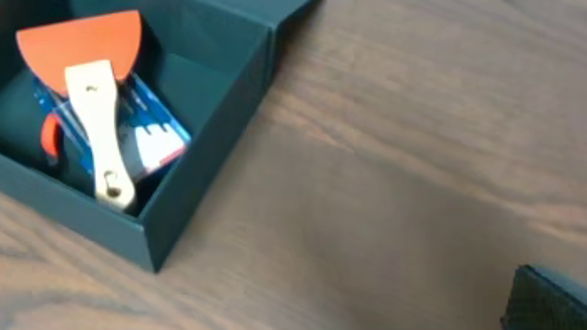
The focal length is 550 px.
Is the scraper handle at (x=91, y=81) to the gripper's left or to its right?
Left, I think.

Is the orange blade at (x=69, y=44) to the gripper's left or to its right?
Left, I think.

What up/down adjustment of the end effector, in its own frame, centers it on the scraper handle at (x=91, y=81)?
The gripper should go 73 mm down.

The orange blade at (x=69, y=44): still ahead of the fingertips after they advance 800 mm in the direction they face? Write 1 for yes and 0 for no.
0

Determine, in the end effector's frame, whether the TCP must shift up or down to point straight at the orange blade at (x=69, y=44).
The gripper should go down.

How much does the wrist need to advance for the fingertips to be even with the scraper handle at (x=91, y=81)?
297 mm along the approach axis.

